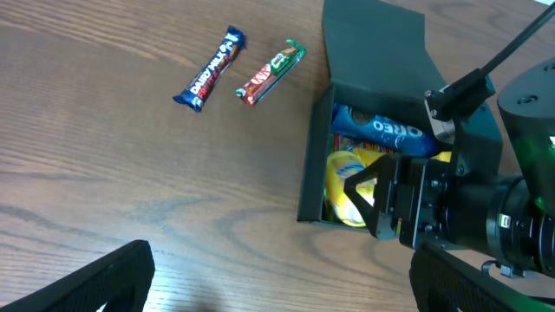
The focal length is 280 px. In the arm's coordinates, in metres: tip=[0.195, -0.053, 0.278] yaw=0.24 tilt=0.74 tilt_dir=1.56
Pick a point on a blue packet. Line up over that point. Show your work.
Blue packet: pixel (370, 128)
Going straight down, the gripper lands at: (229, 235)
Error right in the picture ≈ 0.186 m
Error up in the picture ≈ 0.149 m
Picture right, in the arm's axes = (cos(yaw), sin(yaw)) = (cos(0.24), sin(0.24)) = (0.971, 0.238)
Picture up, in the arm's axes = (-sin(yaw), cos(yaw)) = (-0.238, 0.971)
Move = error right · picture right + error up · picture up = 0.186 · (0.971, 0.238) + 0.149 · (-0.238, 0.971) = (0.145, 0.189) m
Goal = tip + move = (0.195, -0.053) + (0.145, 0.189) = (0.340, 0.136) m
Length of the move = √(0.145² + 0.189²) = 0.238 m
Lined up before the move (within 0.02 m)? 0.238 ≥ 0.02, so no
